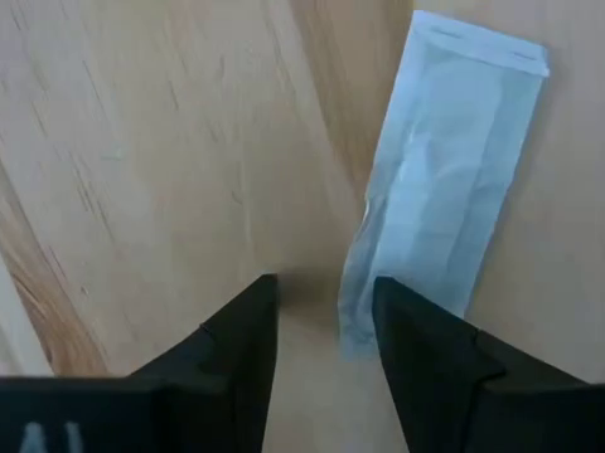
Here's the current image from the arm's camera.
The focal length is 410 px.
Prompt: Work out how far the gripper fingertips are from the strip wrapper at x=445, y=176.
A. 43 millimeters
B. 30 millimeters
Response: A. 43 millimeters

